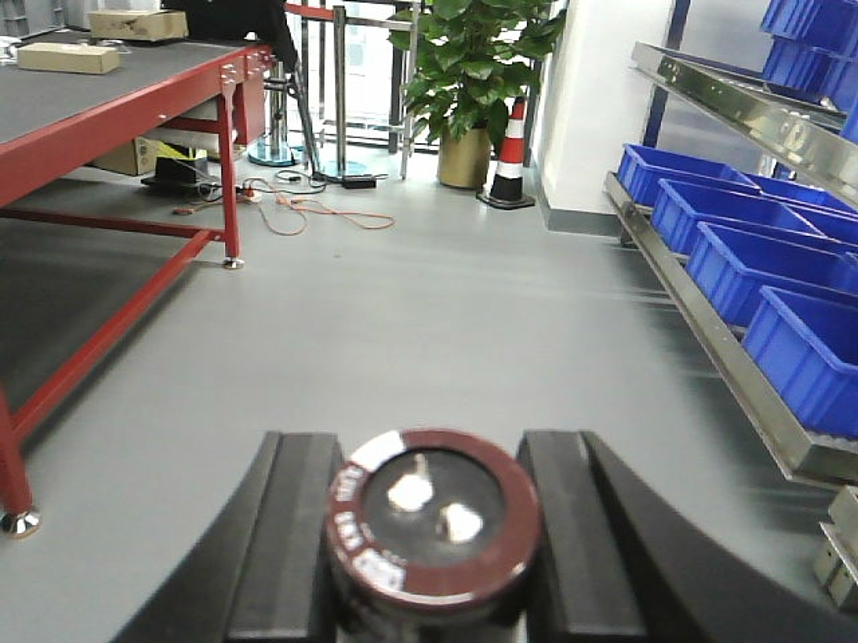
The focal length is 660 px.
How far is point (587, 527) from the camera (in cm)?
9.5
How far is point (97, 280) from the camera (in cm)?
235.4
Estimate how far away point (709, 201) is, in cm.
233.2
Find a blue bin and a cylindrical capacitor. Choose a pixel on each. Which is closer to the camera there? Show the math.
Blue bin: pixel (799, 340), depth ~ 139.2 cm
Cylindrical capacitor: pixel (433, 523), depth ~ 9.2 cm
Comparison: 9.2 < 139.2
Answer: cylindrical capacitor
